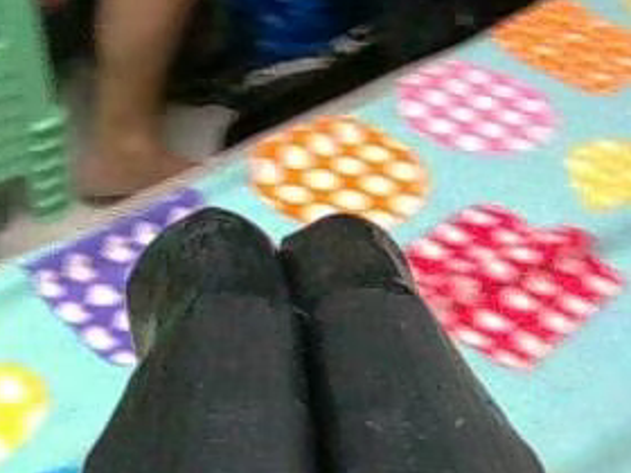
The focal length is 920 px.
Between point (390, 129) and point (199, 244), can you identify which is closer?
point (199, 244)

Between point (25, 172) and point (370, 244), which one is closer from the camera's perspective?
point (370, 244)

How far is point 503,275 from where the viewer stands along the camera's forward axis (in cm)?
63.7

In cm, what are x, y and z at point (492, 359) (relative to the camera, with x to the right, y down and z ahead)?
(10.6, 7.5, 57.6)

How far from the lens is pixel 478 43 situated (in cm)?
87.5

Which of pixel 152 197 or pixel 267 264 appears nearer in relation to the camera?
pixel 267 264

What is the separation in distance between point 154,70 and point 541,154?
531 millimetres

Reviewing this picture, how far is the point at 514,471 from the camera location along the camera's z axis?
66mm

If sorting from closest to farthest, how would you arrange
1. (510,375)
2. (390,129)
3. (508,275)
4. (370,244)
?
(370,244) → (510,375) → (508,275) → (390,129)

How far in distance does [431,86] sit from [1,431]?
1.588 ft

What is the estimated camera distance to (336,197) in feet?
2.217

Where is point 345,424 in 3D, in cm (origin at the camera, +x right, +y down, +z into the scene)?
(0.2, 1.3, 6.6)

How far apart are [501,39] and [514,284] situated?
33.8 cm

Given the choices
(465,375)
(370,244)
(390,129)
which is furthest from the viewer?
(390,129)

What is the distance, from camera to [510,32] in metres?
0.900

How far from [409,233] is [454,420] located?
59.3 cm

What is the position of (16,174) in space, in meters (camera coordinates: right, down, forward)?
(-0.373, -0.077, 1.115)

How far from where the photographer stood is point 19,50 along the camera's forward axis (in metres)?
1.026

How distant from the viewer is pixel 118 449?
0.208 ft

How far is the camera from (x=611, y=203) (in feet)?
2.360

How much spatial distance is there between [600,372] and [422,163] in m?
0.217

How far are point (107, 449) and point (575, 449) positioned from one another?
1.659ft

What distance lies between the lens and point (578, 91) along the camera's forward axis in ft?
2.746
